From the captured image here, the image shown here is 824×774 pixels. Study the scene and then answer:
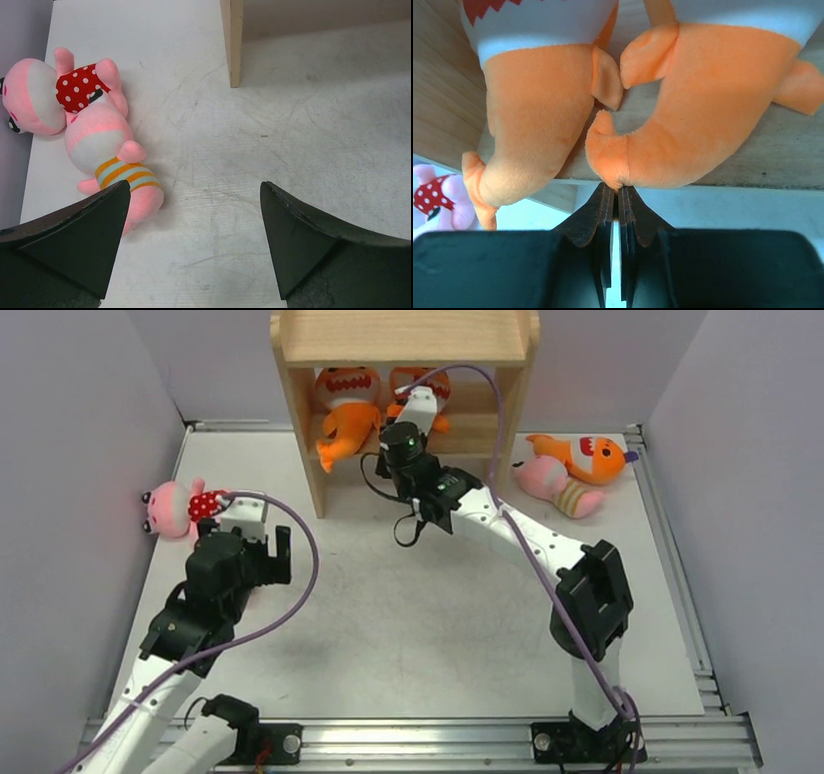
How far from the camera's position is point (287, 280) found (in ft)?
0.331

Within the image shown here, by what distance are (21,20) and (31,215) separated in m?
0.367

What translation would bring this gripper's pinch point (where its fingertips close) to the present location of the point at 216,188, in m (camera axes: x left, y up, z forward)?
(-0.024, -0.029, 0.224)

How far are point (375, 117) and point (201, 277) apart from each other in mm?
347

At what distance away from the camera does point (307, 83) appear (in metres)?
0.410

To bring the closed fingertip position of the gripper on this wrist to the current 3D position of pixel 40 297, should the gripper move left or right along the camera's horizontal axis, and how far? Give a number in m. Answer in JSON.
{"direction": "left", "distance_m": 0.041}

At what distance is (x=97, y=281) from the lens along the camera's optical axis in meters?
0.104

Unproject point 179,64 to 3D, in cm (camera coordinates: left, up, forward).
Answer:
(4.4, 16.4, 44.8)

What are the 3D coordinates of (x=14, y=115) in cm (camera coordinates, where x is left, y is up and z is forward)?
(28.4, 6.2, 37.3)

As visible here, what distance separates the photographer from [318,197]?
0.354 m

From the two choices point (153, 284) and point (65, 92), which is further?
point (65, 92)

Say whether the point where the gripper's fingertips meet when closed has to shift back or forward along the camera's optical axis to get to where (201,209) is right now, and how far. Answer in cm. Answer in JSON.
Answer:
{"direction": "forward", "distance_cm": 21.7}

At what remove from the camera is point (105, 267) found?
112 millimetres

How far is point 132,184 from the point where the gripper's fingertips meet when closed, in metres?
0.179

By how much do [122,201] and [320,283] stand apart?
3.98 inches

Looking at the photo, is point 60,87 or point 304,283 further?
point 60,87

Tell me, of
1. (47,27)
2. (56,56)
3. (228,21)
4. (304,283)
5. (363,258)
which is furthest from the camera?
(47,27)

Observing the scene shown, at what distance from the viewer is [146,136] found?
411 mm

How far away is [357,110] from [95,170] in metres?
0.394

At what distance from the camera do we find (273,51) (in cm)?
43.5

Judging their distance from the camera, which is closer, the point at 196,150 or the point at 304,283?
the point at 304,283

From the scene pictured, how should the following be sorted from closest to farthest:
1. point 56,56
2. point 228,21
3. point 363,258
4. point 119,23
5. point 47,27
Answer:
point 363,258
point 228,21
point 56,56
point 119,23
point 47,27

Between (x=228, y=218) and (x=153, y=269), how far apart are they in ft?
0.414

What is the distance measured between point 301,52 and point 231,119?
172 millimetres

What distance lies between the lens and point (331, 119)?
387 mm

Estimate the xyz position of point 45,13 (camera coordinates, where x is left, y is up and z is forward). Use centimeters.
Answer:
(34.4, 31.3, 54.3)

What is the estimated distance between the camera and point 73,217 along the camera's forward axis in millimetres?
89
